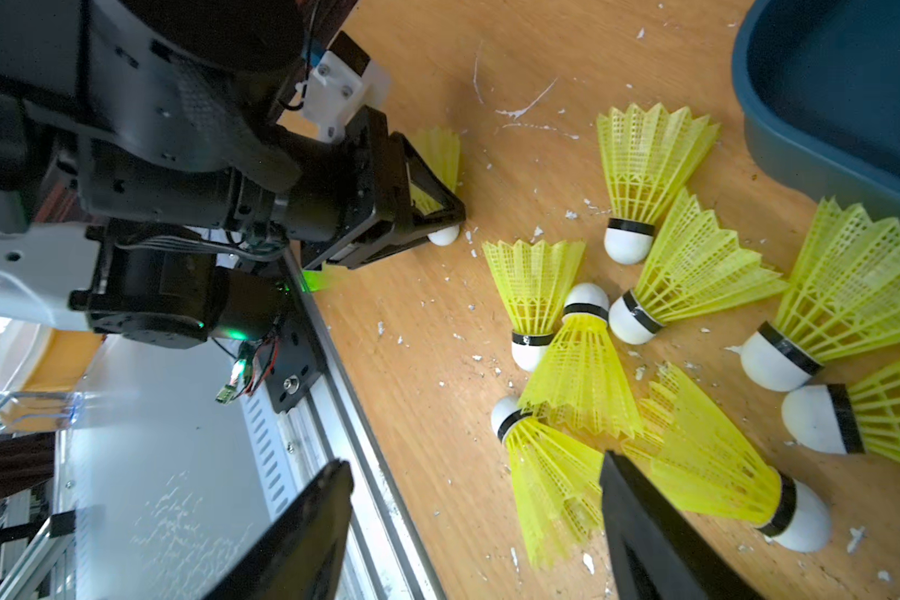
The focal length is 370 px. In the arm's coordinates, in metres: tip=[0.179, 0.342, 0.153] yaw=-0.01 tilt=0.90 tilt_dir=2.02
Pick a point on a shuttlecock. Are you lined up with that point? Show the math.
Shuttlecock: pixel (877, 291)
Spot straight below the gripper: (582, 436)
Offset right in the image ≈ 0.128 m
Offset up in the image ≈ 0.058 m
Image right, in the arm's axes = (cos(yaw), sin(yaw)) = (cos(-0.01), sin(-0.01)) = (1.000, -0.010)
Image up, in the arm's axes = (-sin(yaw), cos(yaw)) = (0.010, 1.000)
Move = offset right × image right + offset up × image up = 0.128 × (1.000, -0.010) + 0.058 × (0.010, 1.000) = (0.129, 0.057) m
Target = tip + move = (0.179, 0.342) + (0.129, 0.057) = (0.308, 0.399) m
Length of the move = √(0.129² + 0.057²) = 0.141 m
Lined up (within 0.02 m)? 0.141 ≥ 0.02, so no
